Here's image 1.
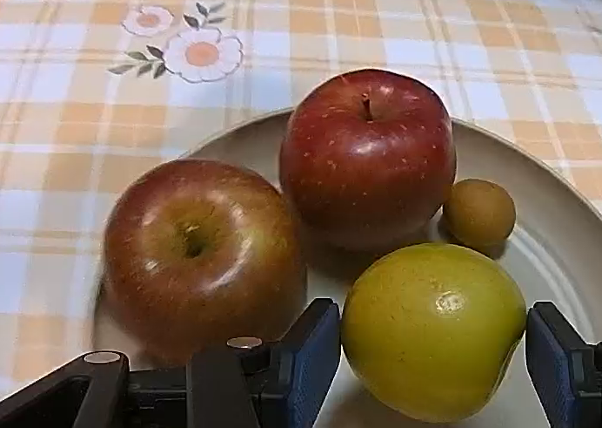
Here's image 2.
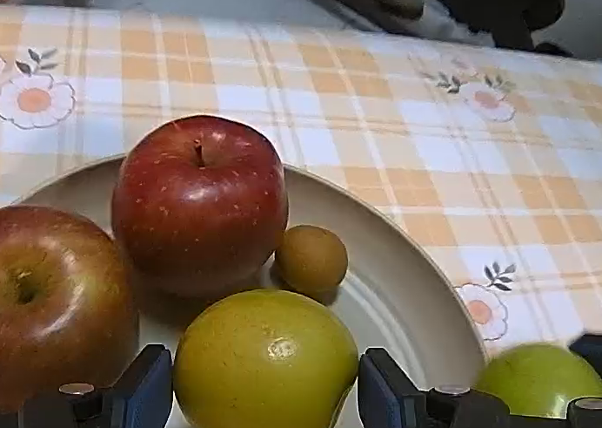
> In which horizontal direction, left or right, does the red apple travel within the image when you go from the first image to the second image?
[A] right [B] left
[B] left
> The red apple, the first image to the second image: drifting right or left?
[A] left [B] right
[A] left
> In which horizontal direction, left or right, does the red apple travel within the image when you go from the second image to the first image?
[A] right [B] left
[A] right
